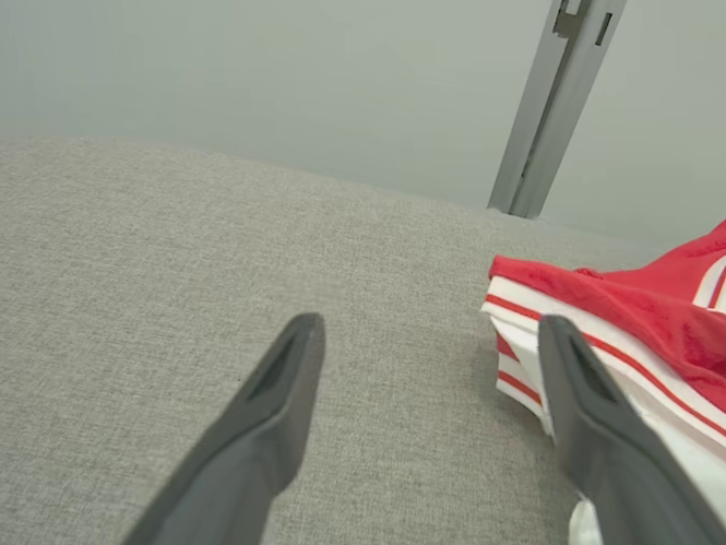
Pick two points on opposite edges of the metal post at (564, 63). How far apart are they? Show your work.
True size ~ 7.8 cm
Opposite edges: (536, 52), (596, 76)
Apparent size = sqrt((596 - 536)**2 + (76 - 52)**2) = 65 px
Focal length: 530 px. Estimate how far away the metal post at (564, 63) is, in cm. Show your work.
Depth = focal length * true size / apparent size = 530 * 7.8 / 65 = 63.6 cm
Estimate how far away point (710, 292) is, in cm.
28.0
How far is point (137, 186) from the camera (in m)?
0.33
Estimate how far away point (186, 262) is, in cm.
27.5
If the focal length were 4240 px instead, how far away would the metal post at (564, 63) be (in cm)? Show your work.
Depth = focal length * true size / apparent size = 4240 * 7.8 / 65 = 508.8 cm
